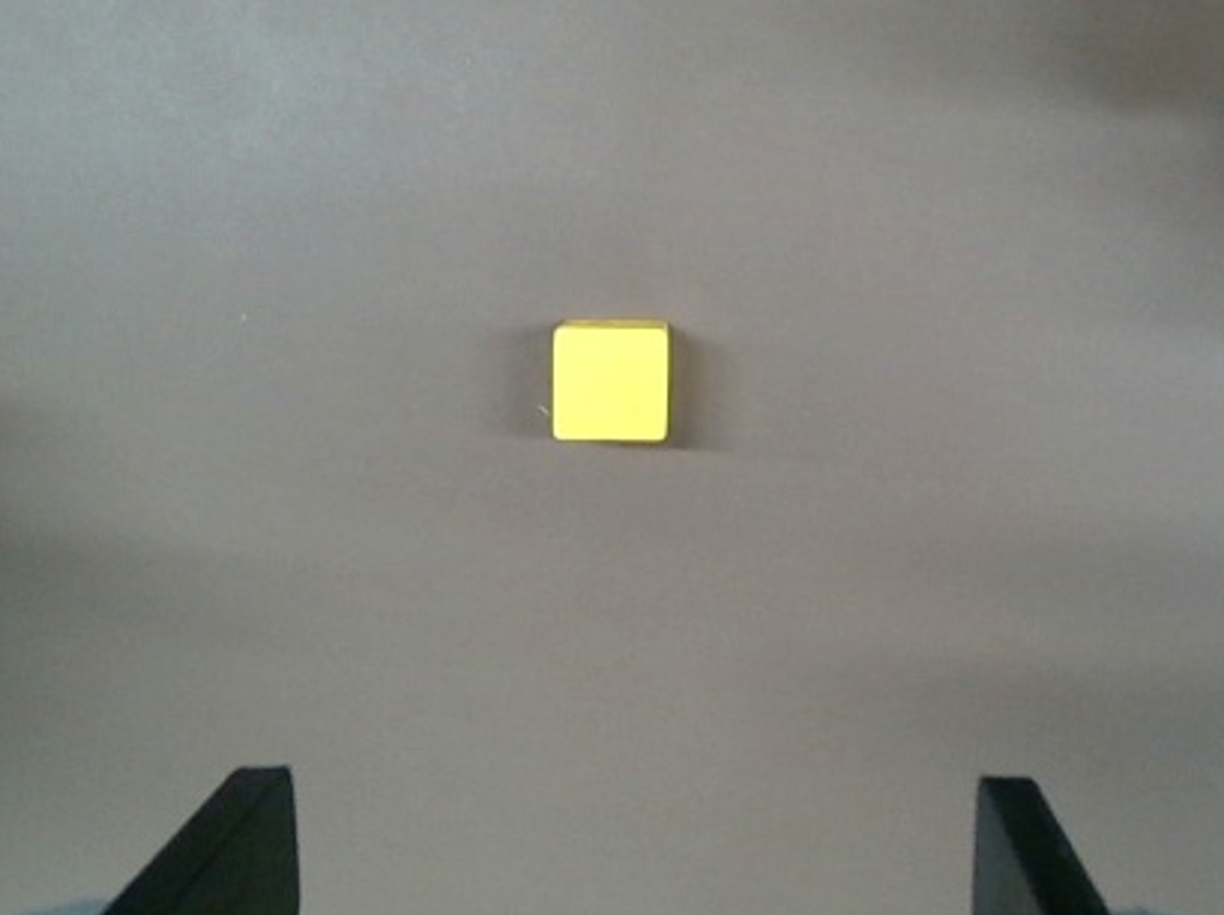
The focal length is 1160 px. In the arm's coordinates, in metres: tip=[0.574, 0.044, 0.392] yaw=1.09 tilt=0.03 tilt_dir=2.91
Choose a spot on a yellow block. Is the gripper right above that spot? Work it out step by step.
Yellow block: pixel (609, 384)
Spot straight below the gripper: (698, 438)
Error right in the picture ≈ -0.038 m
Error up in the picture ≈ 0.031 m
Picture right, in the arm's axes = (cos(yaw), sin(yaw)) = (cos(1.09), sin(1.09)) = (0.462, 0.887)
Picture up, in the arm's axes = (-sin(yaw), cos(yaw)) = (-0.887, 0.462)
Move = error right · picture right + error up · picture up = -0.038 · (0.462, 0.887) + 0.031 · (-0.887, 0.462) = (-0.045, -0.019) m
Target = tip + move = (0.574, 0.044) + (-0.045, -0.019) = (0.529, 0.025) m
Length of the move = √((-0.045)² + (-0.019)²) = 0.049 m
Lined up (within 0.02 m)? 0.049 ≥ 0.02, so no
